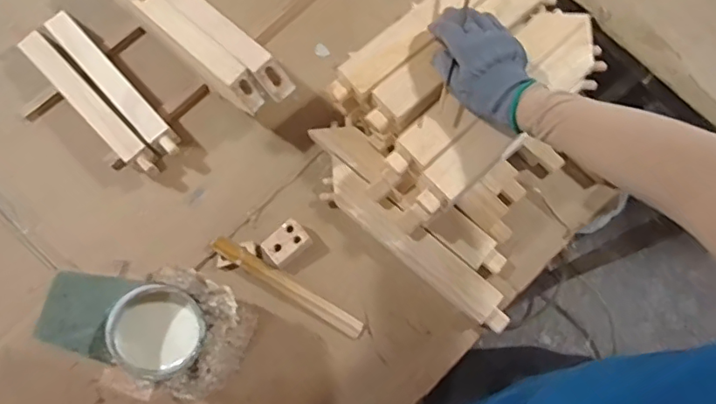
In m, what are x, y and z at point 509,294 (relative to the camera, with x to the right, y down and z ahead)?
(0.189, 0.115, 0.683)

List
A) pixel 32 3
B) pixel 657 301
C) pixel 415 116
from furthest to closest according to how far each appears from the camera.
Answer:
pixel 657 301
pixel 32 3
pixel 415 116

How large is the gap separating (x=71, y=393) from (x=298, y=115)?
455mm

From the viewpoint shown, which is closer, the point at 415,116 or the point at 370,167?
the point at 415,116

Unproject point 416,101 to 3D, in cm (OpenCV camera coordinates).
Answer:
(6.5, -11.2, 61.0)

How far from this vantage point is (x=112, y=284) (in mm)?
525

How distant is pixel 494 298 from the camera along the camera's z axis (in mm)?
657

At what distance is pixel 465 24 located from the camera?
1.943ft

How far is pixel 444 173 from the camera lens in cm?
59.0

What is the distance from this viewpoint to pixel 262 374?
66.5 cm

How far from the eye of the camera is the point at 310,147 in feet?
2.39

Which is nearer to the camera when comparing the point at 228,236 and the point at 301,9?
the point at 228,236

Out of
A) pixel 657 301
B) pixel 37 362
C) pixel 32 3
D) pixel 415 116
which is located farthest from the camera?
pixel 657 301

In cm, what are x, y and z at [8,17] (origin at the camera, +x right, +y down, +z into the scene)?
(-48.7, -25.6, 75.9)

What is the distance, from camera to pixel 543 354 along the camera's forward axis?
0.63 meters

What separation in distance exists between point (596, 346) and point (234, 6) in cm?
118.5

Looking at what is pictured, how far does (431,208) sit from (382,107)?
127 millimetres

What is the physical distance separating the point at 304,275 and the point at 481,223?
23.0 centimetres

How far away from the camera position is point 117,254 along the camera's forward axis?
68.6 cm

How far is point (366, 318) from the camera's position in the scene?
673 millimetres

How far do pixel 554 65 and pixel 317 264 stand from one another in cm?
36.9

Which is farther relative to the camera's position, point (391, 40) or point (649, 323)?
point (649, 323)

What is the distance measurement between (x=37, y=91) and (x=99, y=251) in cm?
24.7
